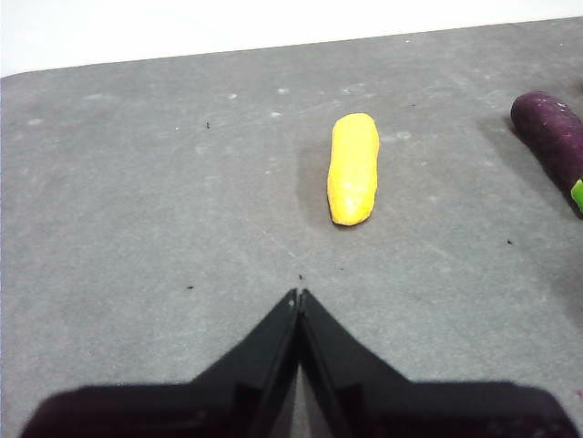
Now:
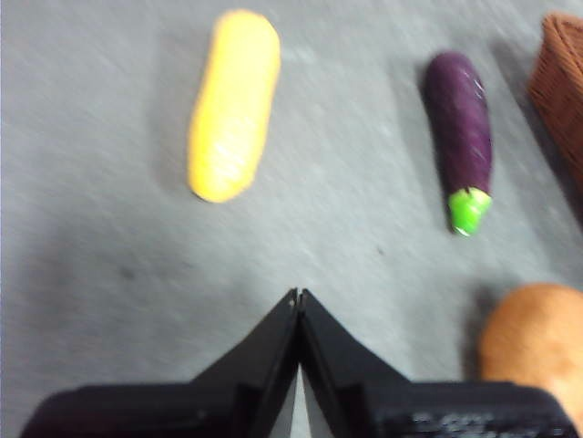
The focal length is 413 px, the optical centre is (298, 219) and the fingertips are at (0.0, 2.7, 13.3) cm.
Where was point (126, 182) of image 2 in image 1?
[290, 228]
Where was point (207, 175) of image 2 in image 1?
[340, 204]
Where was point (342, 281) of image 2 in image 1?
[477, 267]
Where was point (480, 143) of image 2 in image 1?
[577, 139]
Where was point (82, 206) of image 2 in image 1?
[265, 245]
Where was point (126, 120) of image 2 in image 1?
[284, 197]
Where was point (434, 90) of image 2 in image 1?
[522, 124]
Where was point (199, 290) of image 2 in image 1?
[354, 283]
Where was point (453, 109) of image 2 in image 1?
[543, 128]
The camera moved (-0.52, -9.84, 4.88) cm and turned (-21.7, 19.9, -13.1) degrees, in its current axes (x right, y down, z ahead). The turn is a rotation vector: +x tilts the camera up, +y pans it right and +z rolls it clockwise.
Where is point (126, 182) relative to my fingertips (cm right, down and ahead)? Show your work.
Match in image 1: (290, 228)
Lens distortion: small
Corrected for the turn = (290, 228) rotated by (21.7, -19.9, 13.1) degrees = (151, 38)
Shift in y = 38 − 182 = -144 px
Pixels from centre = 38 − 219 = -181 px
Depth = (focal length × move down − pixels from centre × move ahead) ÷ shift = (413 × (-9.84) − (-181) × 4.88) ÷ (-144) = (-4063.92 − (-883.28)) ÷ (-144) = -3180.64 ÷ (-144) = 22.1 cm
Right of the camera = (x − centre x) × depth ÷ focal length = (126 − 298) × 22.1 ÷ 413 = -9.2 cm
Down from the camera = (y − centre y) × depth ÷ focal length = (182 − 219) × 22.1 ÷ 413 = -2.0 cm
From the fingertips = (right, down, depth) − fingertips = (-9.2, -2.0, 22.1) − (0.0, 2.7, 13.3) = (-9.2, -4.7, 8.8) cm
Would the fingertips close on that exact spot? no
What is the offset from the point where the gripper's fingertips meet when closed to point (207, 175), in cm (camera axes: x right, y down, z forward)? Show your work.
Match in image 1: (340, 204)
Lens distortion: small
Corrected for the turn = (340, 204) rotated by (21.7, -19.9, 13.1) degrees = (213, 28)
Shift in y = 28 − 175 = -147 px
Pixels from centre = 28 − 219 = -191 px
Depth = (focal length × move down − pixels from centre × move ahead) ÷ shift = (413 × (-9.84) − (-191) × 4.88) ÷ (-147) = (-4063.92 − (-932.08)) ÷ (-147) = -3131.84 ÷ (-147) = 21.3 cm
Right of the camera = (x − centre x) × depth ÷ focal length = (207 − 298) × 21.3 ÷ 413 = -4.7 cm
Down from the camera = (y − centre y) × depth ÷ focal length = (175 − 219) × 21.3 ÷ 413 = -2.3 cm
From the fingertips = (right, down, depth) − fingertips = (-4.7, -2.3, 21.3) − (0.0, 2.7, 13.3) = (-4.7, -5.0, 8.0) cm
Would the fingertips close on that exact spot? no
